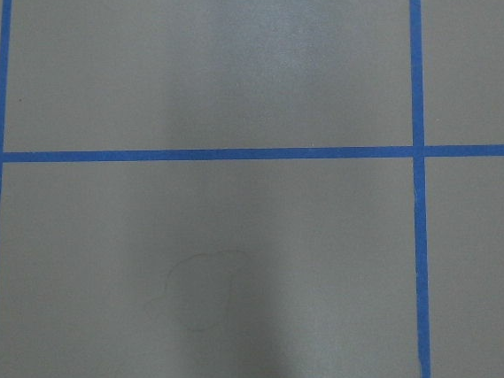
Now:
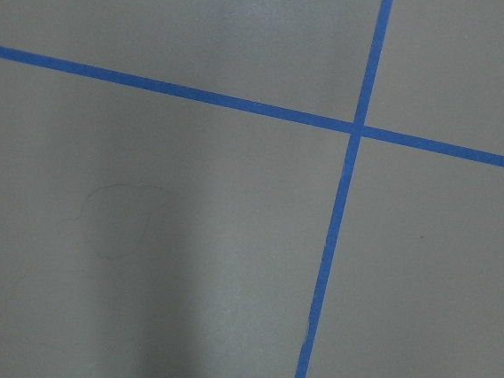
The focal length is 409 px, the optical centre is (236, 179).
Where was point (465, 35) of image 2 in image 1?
out of view
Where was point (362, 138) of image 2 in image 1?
[426, 159]
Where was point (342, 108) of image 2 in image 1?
[398, 134]
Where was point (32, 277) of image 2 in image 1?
[131, 364]
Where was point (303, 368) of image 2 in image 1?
out of view
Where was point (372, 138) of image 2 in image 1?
[436, 156]
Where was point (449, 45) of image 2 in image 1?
[490, 48]
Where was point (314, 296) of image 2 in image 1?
[418, 332]
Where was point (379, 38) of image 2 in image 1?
[417, 59]
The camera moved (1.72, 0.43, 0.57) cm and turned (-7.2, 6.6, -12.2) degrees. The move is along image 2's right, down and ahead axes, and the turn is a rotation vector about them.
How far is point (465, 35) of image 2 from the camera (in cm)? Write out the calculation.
In image 1: out of view, so can't triangulate
Depth ≈ 37.8 cm
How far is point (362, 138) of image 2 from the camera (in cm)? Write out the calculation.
In image 1: (426, 159)
Lens distortion: small
Without the rotation = (426, 159) rotated by (7.2, -6.6, 12.2) degrees = (378, 144)
Parallax in x = 378 - 362 = 16 px
Pixels from centre = 378 - 236 = 142 px
Depth = (focal length * move right - pixels from centre * move ahead) / parallax = (409 * 1.72 - 142 * 0.57) / 16 = (703.48 - 80.94) / 16 = 622.54 / 16 = 38.9 cm
